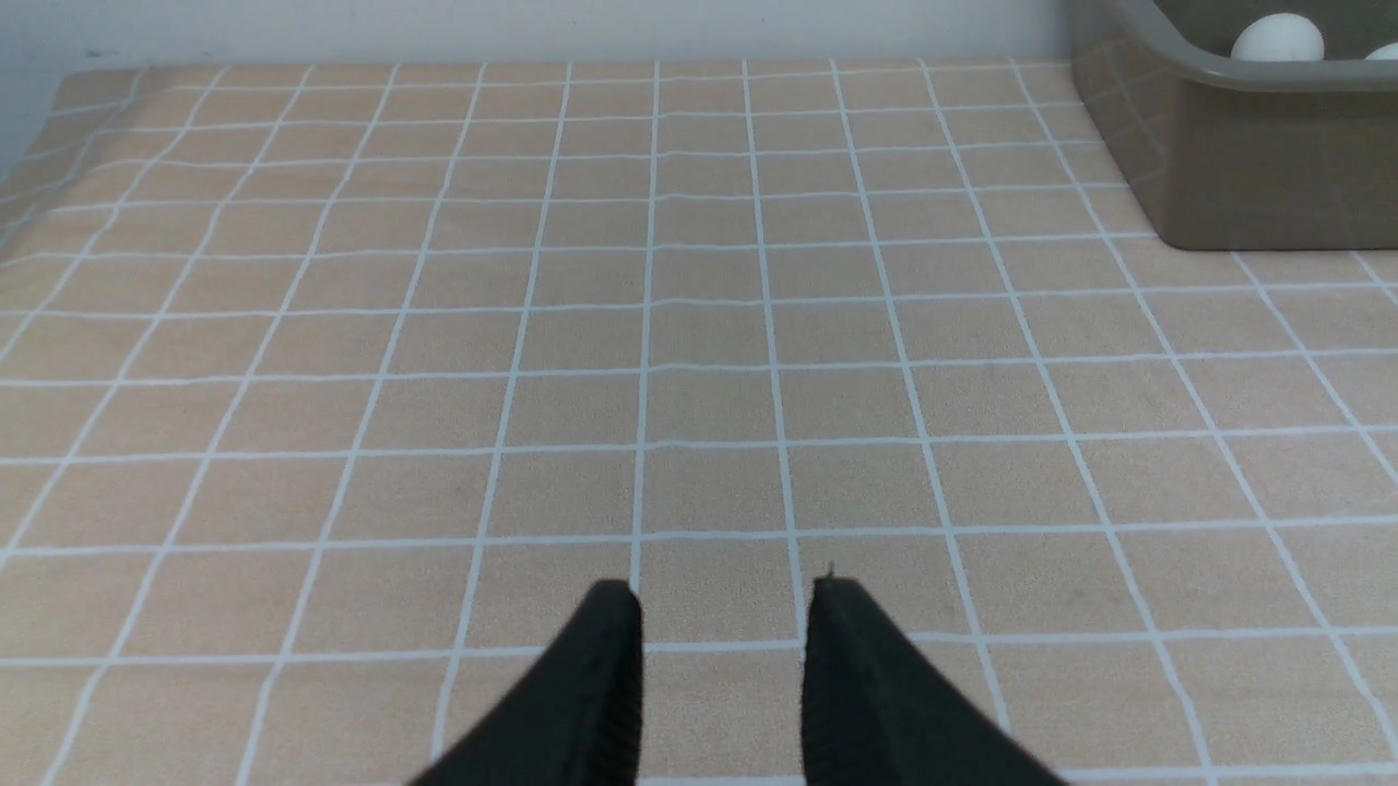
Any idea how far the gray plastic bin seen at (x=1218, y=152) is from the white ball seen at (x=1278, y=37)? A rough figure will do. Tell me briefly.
I get 16 cm.

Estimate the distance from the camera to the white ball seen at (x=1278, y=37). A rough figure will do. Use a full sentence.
The camera is 47 cm from the white ball seen at (x=1278, y=37).

